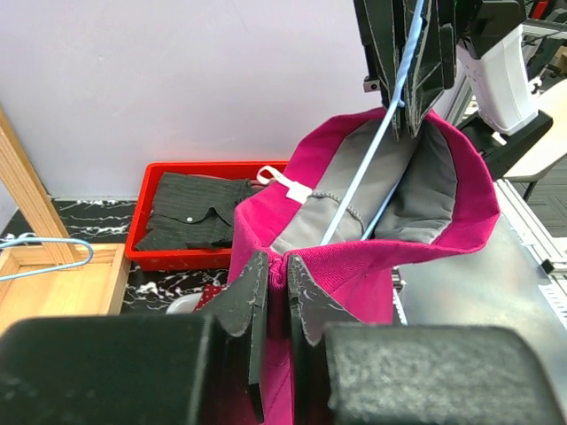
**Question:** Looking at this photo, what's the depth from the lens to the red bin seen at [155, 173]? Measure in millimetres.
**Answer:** 853 millimetres.

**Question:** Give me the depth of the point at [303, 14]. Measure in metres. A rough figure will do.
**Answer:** 0.65 metres.

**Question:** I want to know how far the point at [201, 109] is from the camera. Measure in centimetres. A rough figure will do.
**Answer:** 77 centimetres.

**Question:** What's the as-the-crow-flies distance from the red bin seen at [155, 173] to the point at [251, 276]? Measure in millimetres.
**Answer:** 814 millimetres.

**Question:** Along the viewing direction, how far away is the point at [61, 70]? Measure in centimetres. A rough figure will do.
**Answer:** 69 centimetres.

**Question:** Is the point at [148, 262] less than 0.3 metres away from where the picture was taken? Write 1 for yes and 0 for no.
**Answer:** 0

